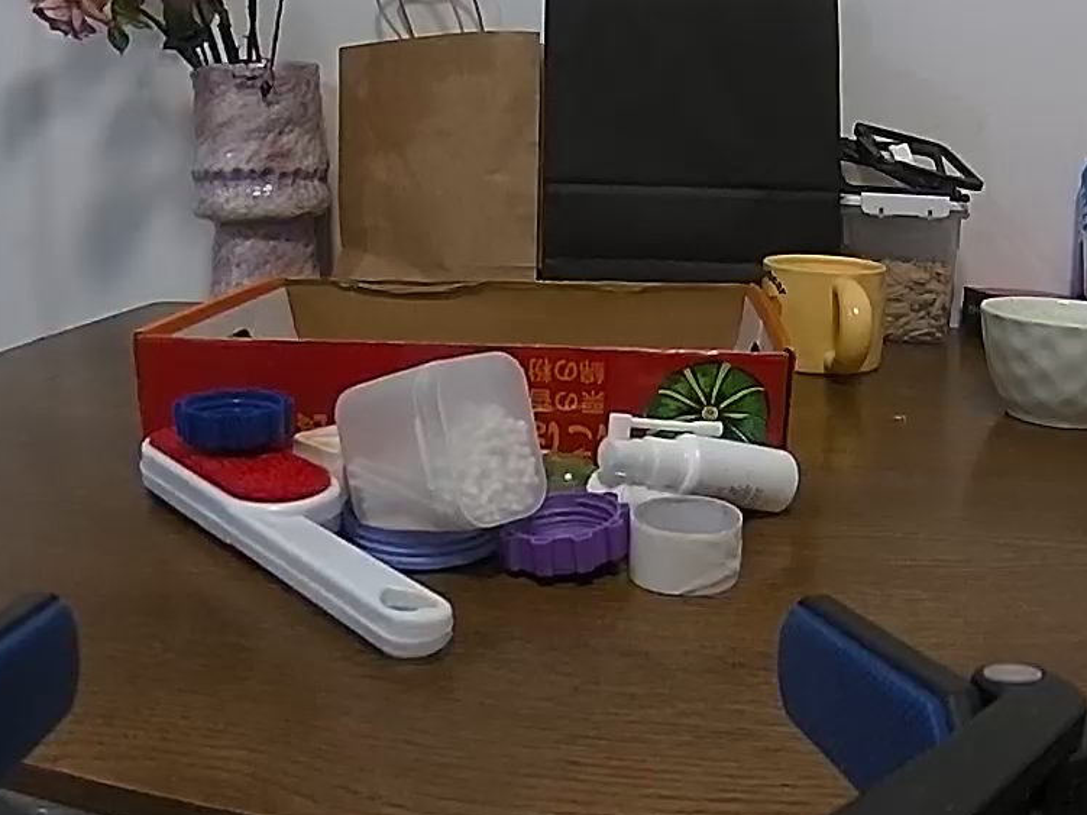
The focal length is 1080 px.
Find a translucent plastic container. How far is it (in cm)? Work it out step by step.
Position in the image: (442, 452)
Edges: (424, 364), (455, 529)
Apparent size = sqrt((455 - 424)^2 + (529 - 364)^2) = 168 px
Physical size: about 6.3 cm
Distance = focal length * physical size / apparent size = 1080 * 6.3 / 168 = 40.5 cm
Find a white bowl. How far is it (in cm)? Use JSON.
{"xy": [1061, 359], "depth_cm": 55.9}
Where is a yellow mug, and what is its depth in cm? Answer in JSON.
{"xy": [828, 294], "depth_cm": 71.9}
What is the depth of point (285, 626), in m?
0.373
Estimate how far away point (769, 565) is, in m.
0.415
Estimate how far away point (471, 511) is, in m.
0.397
